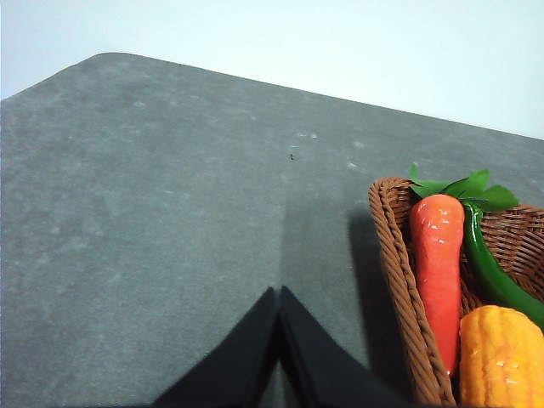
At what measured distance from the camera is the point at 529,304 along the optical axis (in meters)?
0.277

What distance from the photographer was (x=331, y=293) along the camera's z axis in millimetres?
302

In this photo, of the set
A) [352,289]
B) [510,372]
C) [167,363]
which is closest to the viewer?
[510,372]

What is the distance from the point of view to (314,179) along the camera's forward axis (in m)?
0.451

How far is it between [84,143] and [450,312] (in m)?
0.386

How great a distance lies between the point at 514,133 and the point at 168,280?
761mm

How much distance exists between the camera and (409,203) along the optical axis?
33.7 centimetres

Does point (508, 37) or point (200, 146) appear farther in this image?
point (508, 37)

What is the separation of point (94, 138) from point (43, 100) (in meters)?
0.119

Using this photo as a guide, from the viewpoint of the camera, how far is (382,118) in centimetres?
69.5

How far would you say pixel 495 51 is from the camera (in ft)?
2.259

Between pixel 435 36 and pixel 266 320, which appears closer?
pixel 266 320

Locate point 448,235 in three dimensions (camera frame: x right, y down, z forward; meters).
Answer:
(0.124, 0.024, 0.291)

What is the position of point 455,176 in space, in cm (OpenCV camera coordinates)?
(23.9, -3.8, 53.8)

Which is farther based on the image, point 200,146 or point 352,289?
point 200,146

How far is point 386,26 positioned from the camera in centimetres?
67.4

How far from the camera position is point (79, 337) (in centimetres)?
23.1

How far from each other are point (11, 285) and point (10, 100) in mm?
318

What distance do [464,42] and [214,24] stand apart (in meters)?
0.440

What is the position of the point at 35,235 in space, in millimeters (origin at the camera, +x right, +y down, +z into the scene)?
(-186, 24, 291)

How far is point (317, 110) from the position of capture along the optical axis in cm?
66.2

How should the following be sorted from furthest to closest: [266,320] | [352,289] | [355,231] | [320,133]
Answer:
[320,133], [355,231], [352,289], [266,320]

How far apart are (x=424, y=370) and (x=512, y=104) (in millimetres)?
721
